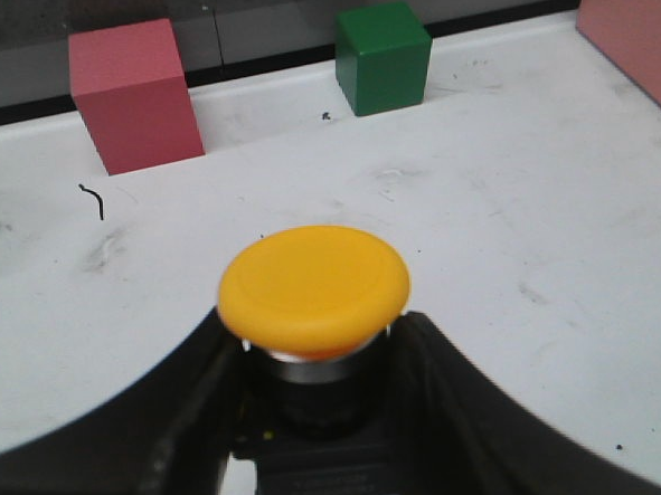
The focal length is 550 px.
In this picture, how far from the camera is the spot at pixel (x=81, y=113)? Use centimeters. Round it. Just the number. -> 29
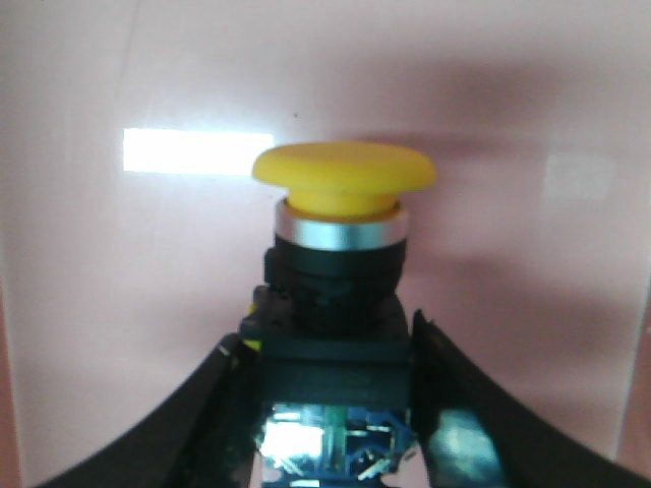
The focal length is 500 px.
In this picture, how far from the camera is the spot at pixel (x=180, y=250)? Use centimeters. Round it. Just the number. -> 17
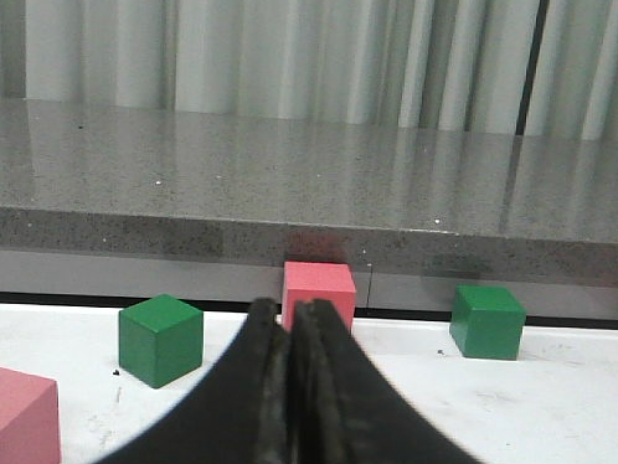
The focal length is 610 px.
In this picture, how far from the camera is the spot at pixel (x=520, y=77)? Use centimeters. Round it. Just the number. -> 119
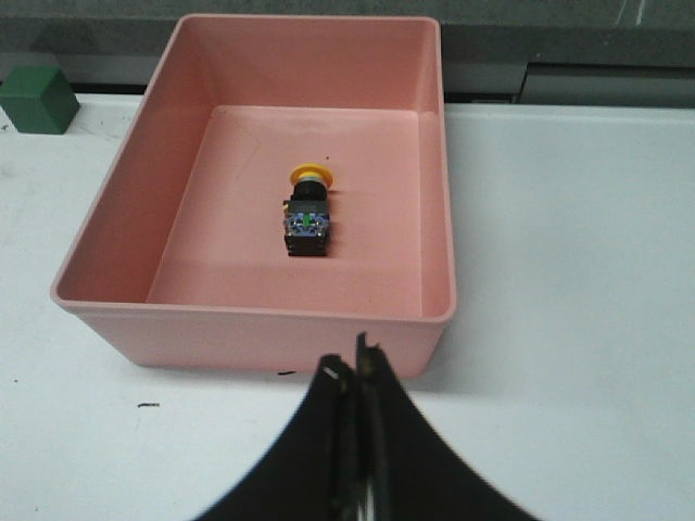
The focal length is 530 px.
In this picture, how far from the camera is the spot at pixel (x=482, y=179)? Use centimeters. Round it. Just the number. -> 51
